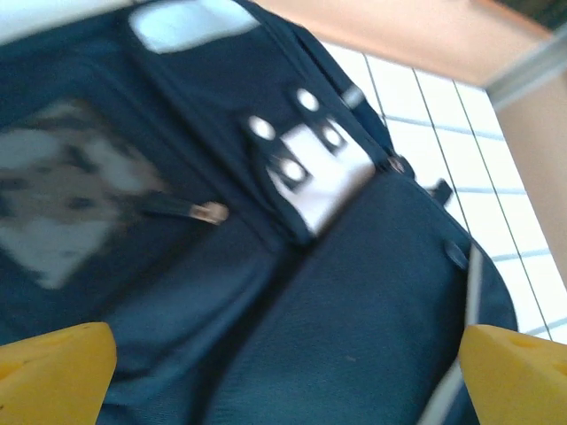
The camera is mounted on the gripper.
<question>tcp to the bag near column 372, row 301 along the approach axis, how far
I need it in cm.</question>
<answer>Roughly 10.9 centimetres ahead of the tips.</answer>
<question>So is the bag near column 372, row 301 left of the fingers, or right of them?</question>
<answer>right</answer>
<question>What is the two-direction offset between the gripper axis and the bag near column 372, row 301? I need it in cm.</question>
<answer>It's 5.7 centimetres to the right and 7.9 centimetres down in the gripper's frame.</answer>
